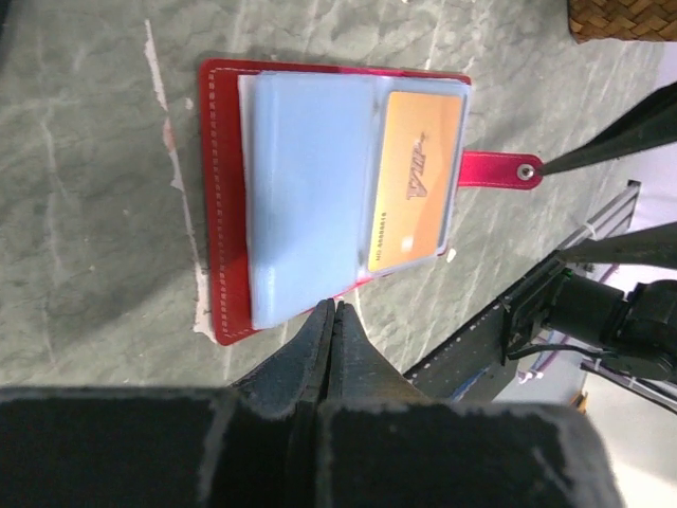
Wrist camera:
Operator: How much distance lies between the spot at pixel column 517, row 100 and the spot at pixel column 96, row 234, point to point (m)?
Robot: I'd say 0.266 meters.
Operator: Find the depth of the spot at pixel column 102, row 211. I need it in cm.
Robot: Roughly 13.9 centimeters.
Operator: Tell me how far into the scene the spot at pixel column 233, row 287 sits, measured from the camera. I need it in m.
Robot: The camera is 0.176 meters from the spot at pixel column 233, row 287.
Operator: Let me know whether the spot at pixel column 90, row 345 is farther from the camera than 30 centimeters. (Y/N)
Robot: N
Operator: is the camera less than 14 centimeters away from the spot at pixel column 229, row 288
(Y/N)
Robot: N
